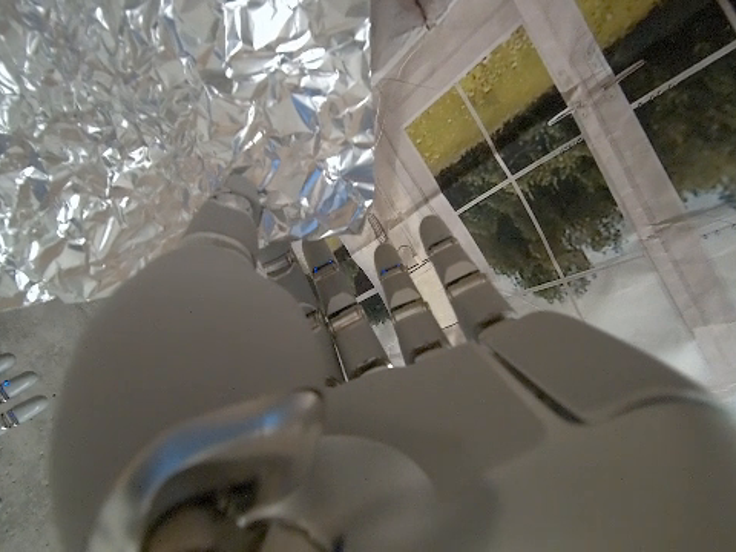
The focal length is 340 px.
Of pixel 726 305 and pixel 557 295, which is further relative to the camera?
pixel 557 295

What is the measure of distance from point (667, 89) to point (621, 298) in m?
0.191

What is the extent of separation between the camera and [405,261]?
0.537m

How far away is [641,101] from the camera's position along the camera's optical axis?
1.177 ft

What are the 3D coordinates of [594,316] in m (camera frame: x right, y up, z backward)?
(0.265, -0.045, -0.437)

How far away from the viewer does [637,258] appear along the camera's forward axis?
39.4cm

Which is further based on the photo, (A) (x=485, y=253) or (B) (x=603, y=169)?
(A) (x=485, y=253)

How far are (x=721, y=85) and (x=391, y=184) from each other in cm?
31.5

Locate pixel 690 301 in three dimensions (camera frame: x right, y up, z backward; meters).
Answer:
(0.322, -0.024, -0.383)

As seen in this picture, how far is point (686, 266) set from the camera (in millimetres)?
375

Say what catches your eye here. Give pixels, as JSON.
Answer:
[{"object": "creased foil", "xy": [80, 140]}]

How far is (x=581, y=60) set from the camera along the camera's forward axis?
0.372 meters

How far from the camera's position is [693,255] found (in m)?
0.370

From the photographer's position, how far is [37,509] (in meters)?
0.479

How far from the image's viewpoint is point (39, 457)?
1.638 ft

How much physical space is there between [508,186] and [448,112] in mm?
111

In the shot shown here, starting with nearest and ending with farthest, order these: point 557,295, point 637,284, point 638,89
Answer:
point 638,89 < point 637,284 < point 557,295

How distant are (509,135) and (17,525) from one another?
0.860 m
